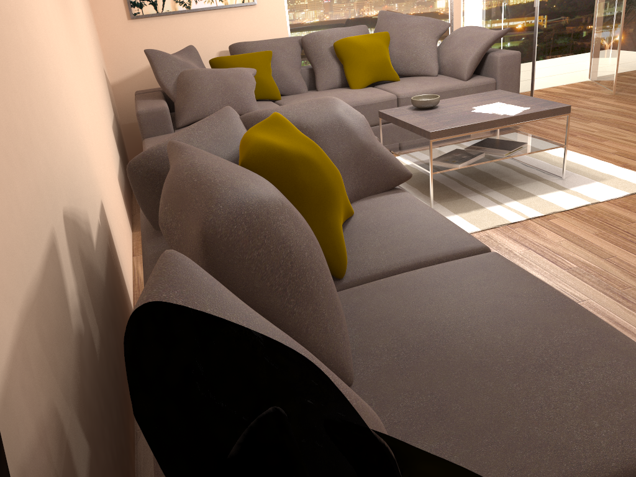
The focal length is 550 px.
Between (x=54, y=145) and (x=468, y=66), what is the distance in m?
4.21

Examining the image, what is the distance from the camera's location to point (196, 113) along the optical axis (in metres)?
4.54

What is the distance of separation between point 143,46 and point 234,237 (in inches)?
195

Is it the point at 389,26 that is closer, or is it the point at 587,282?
the point at 587,282

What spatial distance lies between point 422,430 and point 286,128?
132 cm

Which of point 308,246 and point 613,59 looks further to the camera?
point 613,59

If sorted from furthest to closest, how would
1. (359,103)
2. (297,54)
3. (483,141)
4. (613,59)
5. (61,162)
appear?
(613,59) → (297,54) → (359,103) → (483,141) → (61,162)

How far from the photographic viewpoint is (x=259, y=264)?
128 centimetres

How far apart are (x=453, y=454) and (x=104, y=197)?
232 cm

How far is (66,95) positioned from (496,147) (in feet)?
9.66

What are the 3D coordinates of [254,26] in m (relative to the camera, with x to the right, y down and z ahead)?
(-0.66, -2.22, 5.76)

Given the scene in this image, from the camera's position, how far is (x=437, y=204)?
12.9 feet

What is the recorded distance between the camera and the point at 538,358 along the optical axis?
4.64 ft

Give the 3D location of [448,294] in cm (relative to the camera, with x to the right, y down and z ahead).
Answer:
(42, 18, 175)

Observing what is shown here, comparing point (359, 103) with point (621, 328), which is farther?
point (359, 103)

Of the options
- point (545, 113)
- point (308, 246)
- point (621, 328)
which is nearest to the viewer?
point (308, 246)

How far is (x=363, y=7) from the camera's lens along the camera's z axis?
6.06 m

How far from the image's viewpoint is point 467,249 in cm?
207

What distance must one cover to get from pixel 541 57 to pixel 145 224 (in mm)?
10309

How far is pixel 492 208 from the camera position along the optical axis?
3.77m

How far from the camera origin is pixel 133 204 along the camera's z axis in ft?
15.3

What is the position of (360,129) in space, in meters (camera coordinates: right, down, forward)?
(0.21, -0.54, 2.71)

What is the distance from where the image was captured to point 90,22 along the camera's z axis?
15.6ft
